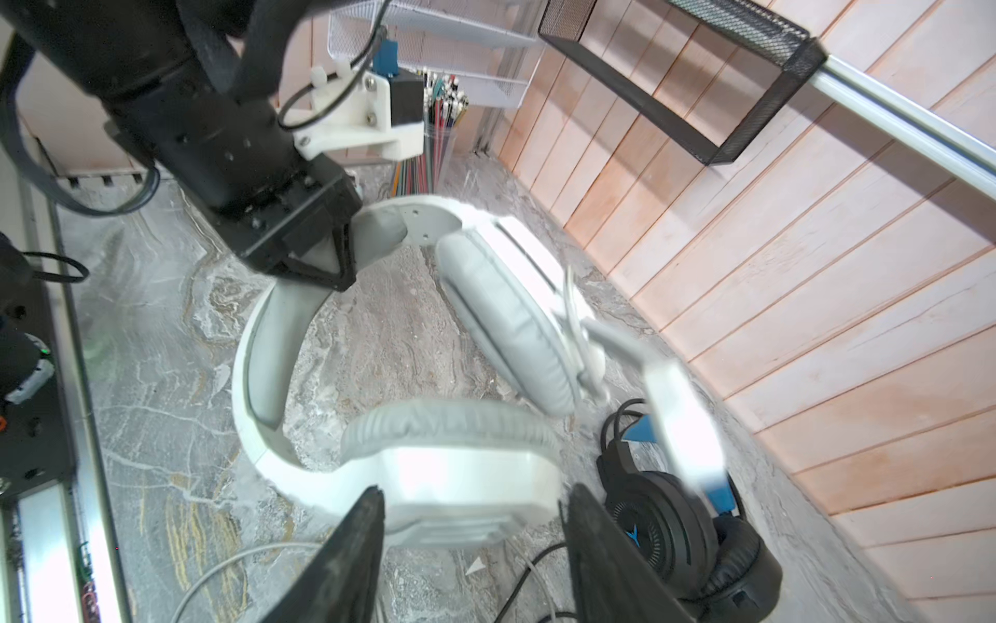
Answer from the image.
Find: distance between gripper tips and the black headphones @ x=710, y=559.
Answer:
33.5 cm
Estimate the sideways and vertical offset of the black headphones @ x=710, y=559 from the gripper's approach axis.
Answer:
21.0 cm right and 23.5 cm down
